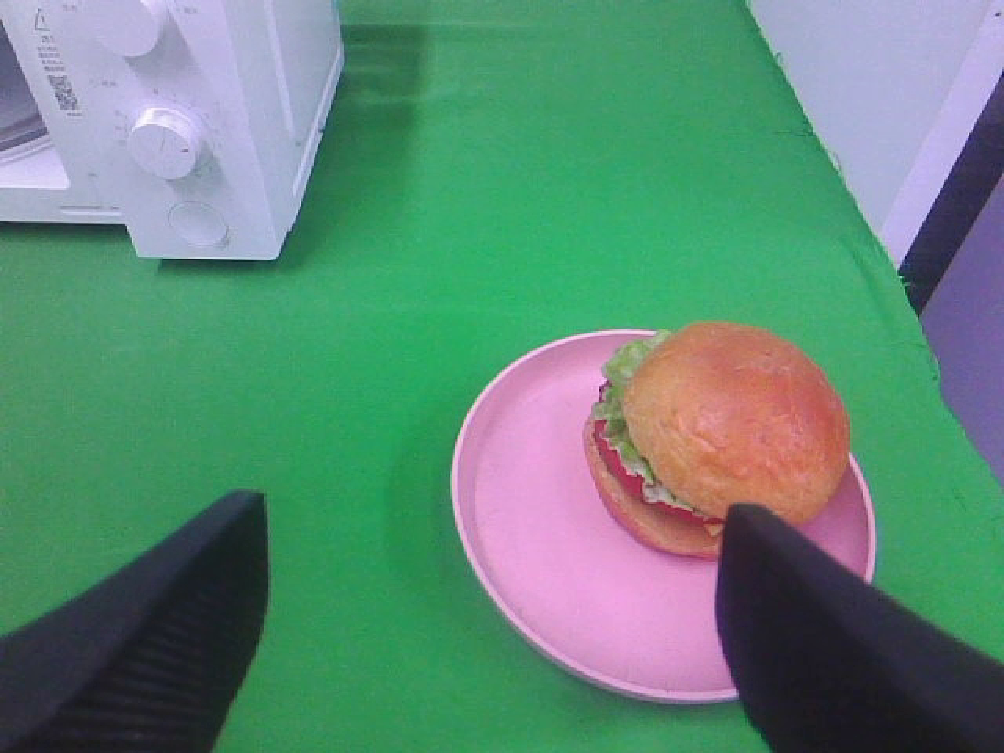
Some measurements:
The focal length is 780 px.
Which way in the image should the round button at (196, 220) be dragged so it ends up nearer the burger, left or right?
right
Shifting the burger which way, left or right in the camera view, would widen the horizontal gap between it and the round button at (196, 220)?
right
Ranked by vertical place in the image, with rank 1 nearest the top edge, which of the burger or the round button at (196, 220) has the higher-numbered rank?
the burger
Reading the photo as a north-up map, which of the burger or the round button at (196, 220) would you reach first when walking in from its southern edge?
the burger
